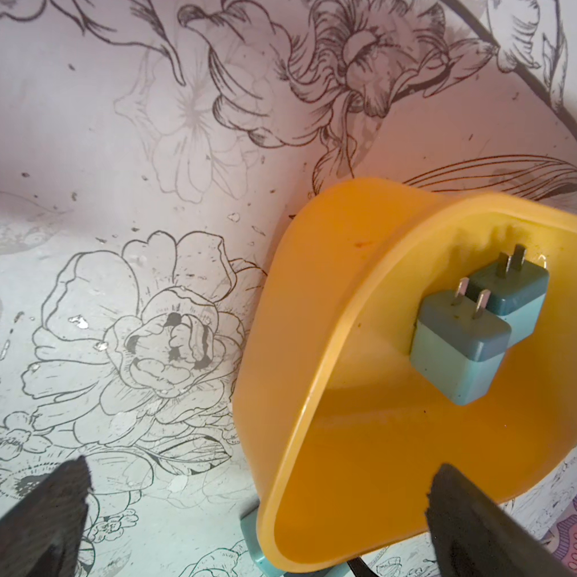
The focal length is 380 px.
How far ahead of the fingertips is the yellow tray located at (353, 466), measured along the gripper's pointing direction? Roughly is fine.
approx. 82 millimetres
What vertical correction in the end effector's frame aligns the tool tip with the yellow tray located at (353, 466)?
down by 100 millimetres
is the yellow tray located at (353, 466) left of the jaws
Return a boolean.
false
